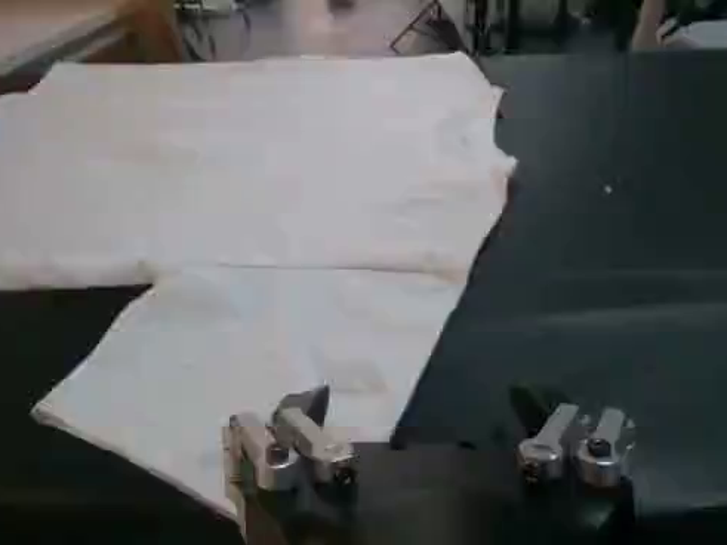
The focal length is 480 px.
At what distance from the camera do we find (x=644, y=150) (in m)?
0.419

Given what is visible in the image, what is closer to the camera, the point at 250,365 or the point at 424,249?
the point at 250,365

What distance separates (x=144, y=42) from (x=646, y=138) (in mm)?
1151

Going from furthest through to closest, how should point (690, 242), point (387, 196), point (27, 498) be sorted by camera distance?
point (387, 196) > point (690, 242) > point (27, 498)

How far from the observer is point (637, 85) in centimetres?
53.2

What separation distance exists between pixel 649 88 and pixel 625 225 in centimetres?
28.4

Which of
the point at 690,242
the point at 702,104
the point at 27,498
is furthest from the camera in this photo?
the point at 702,104

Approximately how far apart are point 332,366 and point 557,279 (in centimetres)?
15.7

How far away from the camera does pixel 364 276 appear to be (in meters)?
0.319

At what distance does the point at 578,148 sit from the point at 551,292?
20.3cm

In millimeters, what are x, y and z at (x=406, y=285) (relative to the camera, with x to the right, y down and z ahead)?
(28, 8, 310)

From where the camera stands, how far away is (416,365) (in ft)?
0.851

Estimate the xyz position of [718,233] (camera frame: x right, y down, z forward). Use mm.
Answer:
(249, -27, 318)

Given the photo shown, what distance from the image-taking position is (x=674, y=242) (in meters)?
0.318

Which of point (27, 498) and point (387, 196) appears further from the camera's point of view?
point (387, 196)

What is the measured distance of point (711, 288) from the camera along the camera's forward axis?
28.0cm

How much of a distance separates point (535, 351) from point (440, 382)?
57 mm

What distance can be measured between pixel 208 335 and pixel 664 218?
0.326 m

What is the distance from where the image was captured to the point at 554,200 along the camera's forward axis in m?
0.377

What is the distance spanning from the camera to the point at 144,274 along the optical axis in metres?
0.350

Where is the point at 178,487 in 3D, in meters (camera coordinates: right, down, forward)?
(-0.085, 0.099, 0.227)

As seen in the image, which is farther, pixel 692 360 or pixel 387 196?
pixel 387 196

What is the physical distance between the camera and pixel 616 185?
38.1 cm
